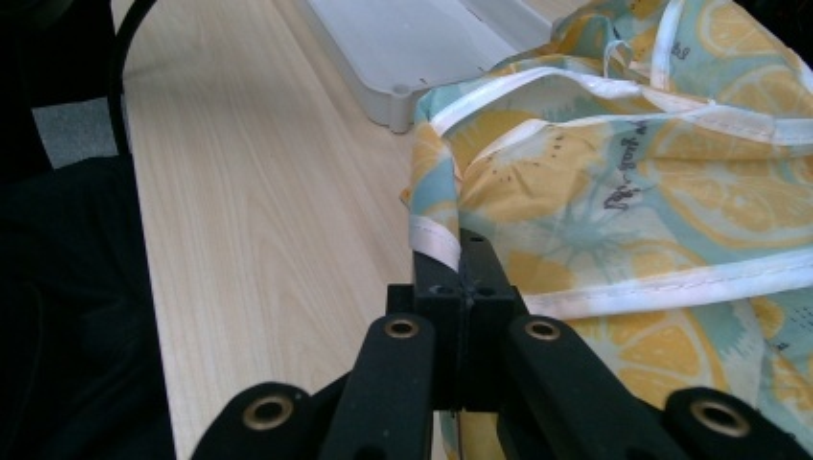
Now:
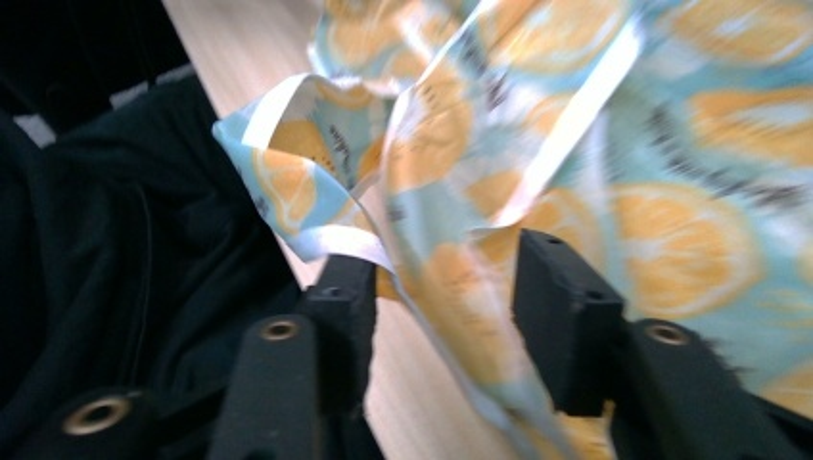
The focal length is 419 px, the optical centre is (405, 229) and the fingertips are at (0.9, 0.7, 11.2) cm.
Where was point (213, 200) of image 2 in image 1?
[121, 308]
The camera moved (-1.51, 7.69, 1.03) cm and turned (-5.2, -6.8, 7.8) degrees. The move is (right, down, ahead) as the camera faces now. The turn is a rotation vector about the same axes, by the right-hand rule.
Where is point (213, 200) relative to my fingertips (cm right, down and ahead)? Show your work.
Same point in image 1: (121, 308)
Lens distortion: small
Corrected for the turn = (121, 308) rotated by (5.2, 6.8, -7.8) degrees = (202, 297)
Shift in y = 297 - 200 = 97 px
Pixels from centre = 297 - 229 = 68 px
Depth = (focal length * move down - pixels from centre * move ahead) / shift = (419 * 7.69 - 68 * 1.03) / 97 = (3222.11 - 70.04) / 97 = 3152.07 / 97 = 32.5 cm
Right of the camera = (x - centre x) * depth / focal length = (213 - 405) * 32.5 / 419 = -14.9 cm
Down from the camera = (y - centre y) * depth / focal length = (200 - 229) * 32.5 / 419 = -2.2 cm
From the fingertips = (right, down, depth) - fingertips = (-14.9, -2.2, 32.5) - (0.9, 0.7, 11.2) = (-15.8, -2.9, 21.3) cm
Between the fingers? no
